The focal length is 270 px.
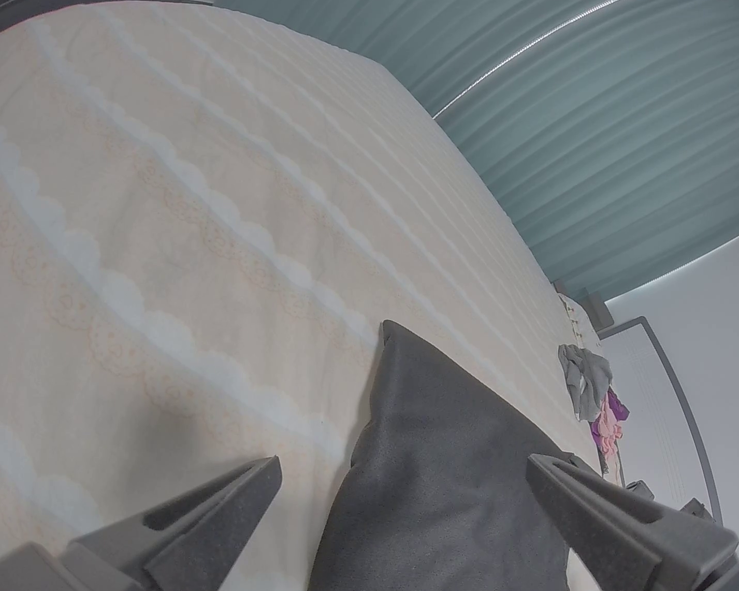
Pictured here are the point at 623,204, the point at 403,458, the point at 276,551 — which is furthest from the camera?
the point at 623,204

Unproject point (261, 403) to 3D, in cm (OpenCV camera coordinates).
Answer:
(-4.8, 4.5, 10.7)

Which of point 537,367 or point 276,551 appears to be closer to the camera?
point 276,551

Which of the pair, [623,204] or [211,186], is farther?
[623,204]

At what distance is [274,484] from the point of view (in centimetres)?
8.5

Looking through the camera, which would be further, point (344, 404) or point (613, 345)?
point (613, 345)

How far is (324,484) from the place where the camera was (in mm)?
103

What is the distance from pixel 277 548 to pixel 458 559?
0.347 feet

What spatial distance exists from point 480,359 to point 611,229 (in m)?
1.74

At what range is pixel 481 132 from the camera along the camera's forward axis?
1.26m

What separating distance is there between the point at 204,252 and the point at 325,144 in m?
0.19

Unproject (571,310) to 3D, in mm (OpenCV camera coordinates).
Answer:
(1105, 53, 1223)

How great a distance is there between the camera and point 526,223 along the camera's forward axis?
1462 millimetres

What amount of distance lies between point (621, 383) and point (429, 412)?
165.4cm

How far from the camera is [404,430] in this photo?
0.446 feet

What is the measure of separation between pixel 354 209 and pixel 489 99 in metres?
1.45

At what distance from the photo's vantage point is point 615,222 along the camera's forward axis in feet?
3.99

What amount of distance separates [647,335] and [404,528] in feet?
6.16

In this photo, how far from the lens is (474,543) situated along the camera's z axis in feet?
0.38

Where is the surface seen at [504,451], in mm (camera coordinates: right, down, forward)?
(109, 127, 178)

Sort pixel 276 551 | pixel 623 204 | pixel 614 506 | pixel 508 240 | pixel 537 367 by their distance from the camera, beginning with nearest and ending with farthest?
pixel 614 506 < pixel 276 551 < pixel 537 367 < pixel 508 240 < pixel 623 204

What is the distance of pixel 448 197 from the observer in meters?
0.48

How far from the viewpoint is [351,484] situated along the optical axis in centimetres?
10.8
